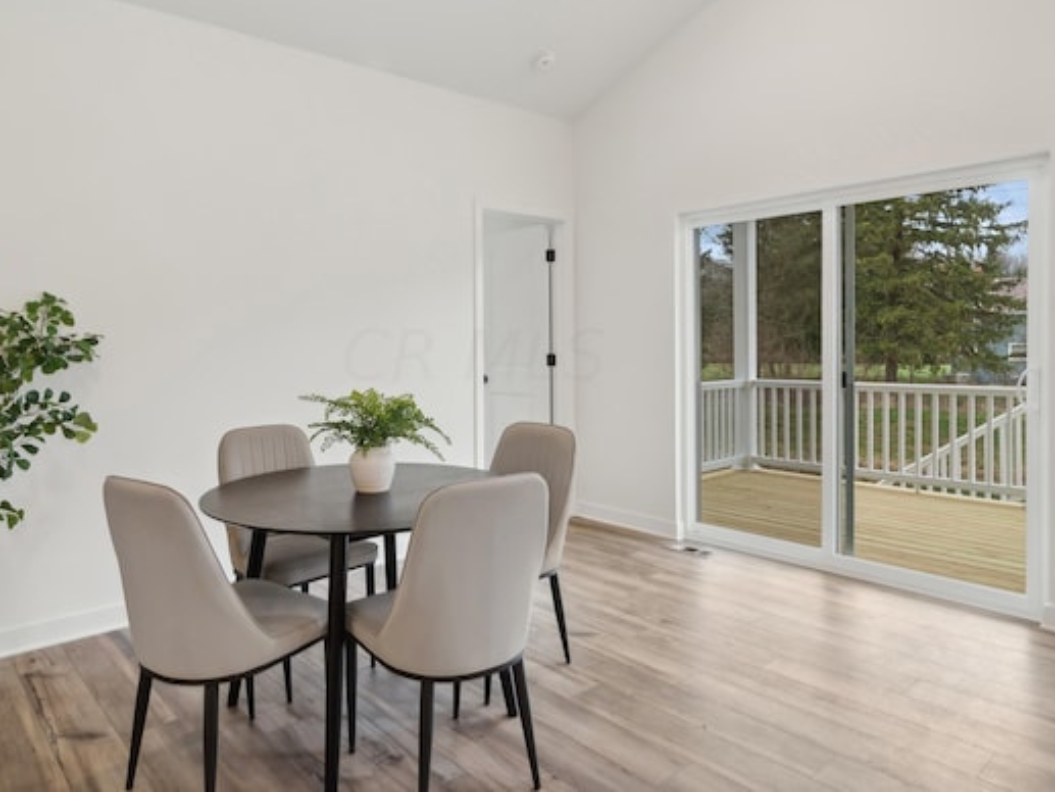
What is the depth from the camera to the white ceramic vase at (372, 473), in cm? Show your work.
Edges: (372, 447), (372, 494)
Physical span across the line of sight ≈ 15.1 cm
Span in pixels = 494 - 447 = 47 px
Focal length ≈ 730 px
Depth = focal length · physical span / span in pixels = 730 · 15.1 / 47 = 234.5 cm
